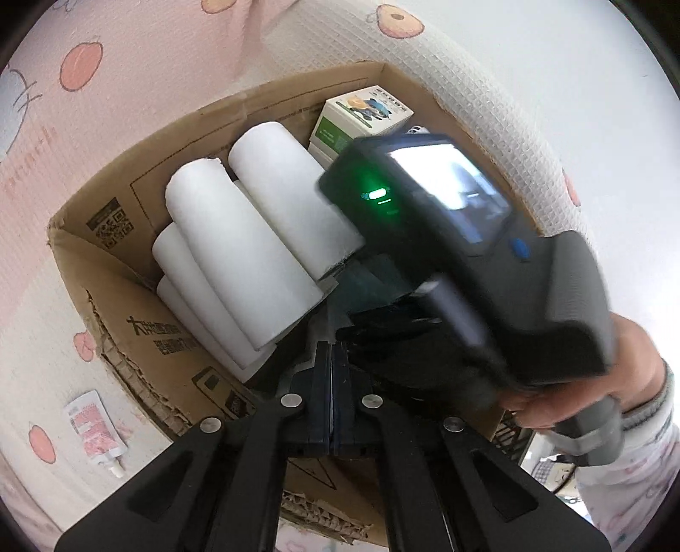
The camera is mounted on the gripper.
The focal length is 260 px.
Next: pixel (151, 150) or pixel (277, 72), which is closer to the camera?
It looks like pixel (151, 150) is nearer.
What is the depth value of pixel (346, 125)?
I'd estimate 16.3cm.
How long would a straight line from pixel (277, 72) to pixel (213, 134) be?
It's about 23.5cm.
